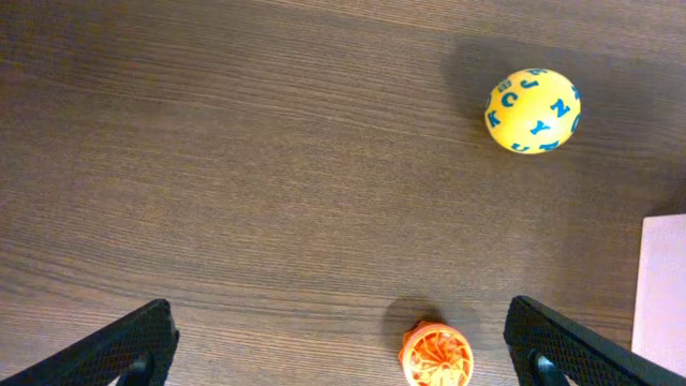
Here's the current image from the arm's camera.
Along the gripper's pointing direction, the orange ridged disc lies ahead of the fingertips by 4.0 inches.
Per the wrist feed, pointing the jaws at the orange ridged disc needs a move down.
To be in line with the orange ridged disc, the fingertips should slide 2.6 inches to the right.
